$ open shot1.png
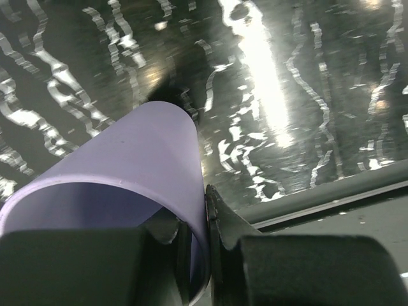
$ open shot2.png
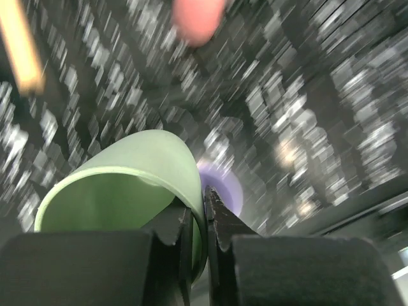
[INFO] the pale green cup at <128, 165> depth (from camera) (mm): 106
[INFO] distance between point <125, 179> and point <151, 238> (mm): 158
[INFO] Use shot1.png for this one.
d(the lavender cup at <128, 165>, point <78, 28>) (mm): 170
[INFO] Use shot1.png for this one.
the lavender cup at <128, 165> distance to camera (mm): 89
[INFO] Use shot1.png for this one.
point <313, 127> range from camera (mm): 230
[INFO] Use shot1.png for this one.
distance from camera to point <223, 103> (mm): 223
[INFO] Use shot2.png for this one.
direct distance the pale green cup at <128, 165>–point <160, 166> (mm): 16
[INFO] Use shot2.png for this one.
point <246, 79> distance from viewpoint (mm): 441
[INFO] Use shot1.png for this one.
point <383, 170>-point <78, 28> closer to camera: point <78, 28>
